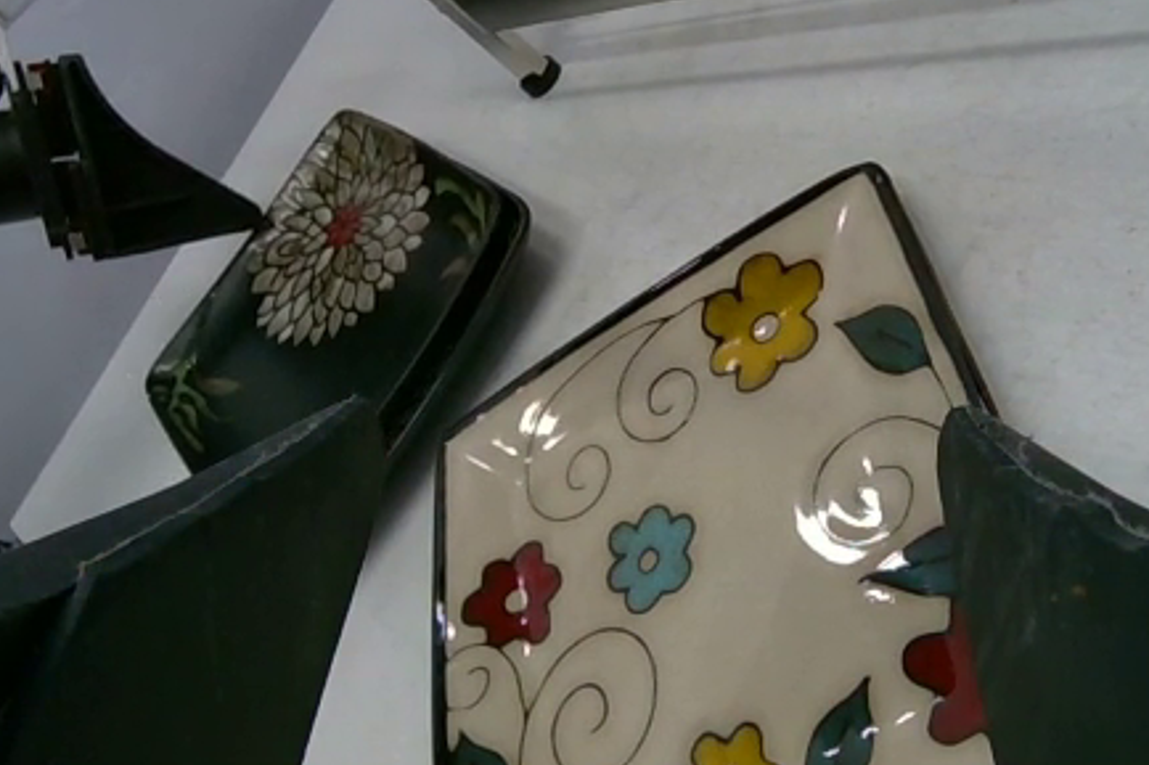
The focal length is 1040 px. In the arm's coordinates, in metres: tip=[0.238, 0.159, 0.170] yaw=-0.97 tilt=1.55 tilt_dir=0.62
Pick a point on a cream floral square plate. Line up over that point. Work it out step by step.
Cream floral square plate: at (710, 713)
Spot straight below the gripper: (1052, 693)
Gap right in the picture ~ -0.098 m
Gap up in the picture ~ 0.011 m
Picture right, in the arm's axes = (cos(yaw), sin(yaw)) = (cos(-0.97), sin(-0.97)) = (0.565, -0.825)
Picture up, in the arm's axes = (-sin(yaw), cos(yaw)) = (0.825, 0.565)
Move = gap right * picture right + gap up * picture up = -0.098 * (0.565, -0.825) + 0.011 * (0.825, 0.565) = (-0.046, 0.087) m
New position = tip + move = (0.238, 0.159) + (-0.046, 0.087) = (0.192, 0.246) m
Distance to move = sqrt((-0.046)**2 + 0.087**2) = 0.098 m
Lined up to begin with (within 0.02 m)? 0.098 >= 0.02, so no
